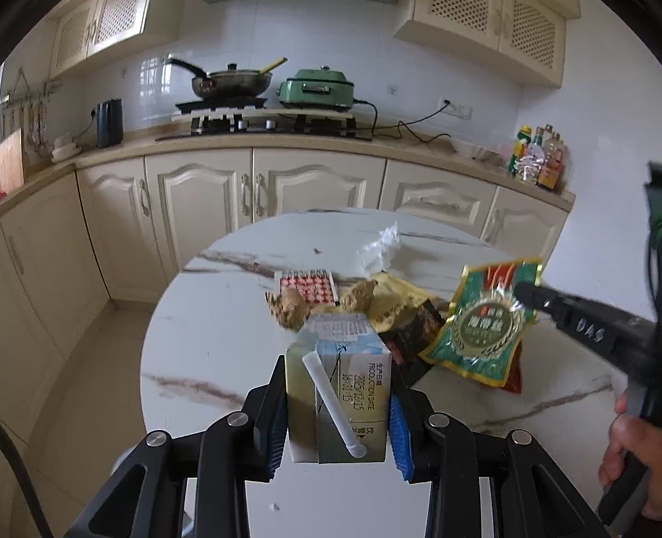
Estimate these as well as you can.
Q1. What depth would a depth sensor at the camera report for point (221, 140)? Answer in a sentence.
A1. I'd say 77.1 cm.

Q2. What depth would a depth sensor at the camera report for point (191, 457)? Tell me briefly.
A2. Approximately 6.0 cm.

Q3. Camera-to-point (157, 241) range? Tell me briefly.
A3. About 95.3 cm.

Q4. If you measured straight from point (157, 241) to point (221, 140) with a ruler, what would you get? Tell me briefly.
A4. Estimated: 46.5 cm.

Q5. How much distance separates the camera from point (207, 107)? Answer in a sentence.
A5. Point (207, 107) sits about 84.4 cm away.

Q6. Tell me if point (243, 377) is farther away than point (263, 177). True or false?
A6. false

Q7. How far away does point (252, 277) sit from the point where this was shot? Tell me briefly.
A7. Estimated at 31.9 cm.

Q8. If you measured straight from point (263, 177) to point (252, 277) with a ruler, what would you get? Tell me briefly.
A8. Roughly 61.3 cm.

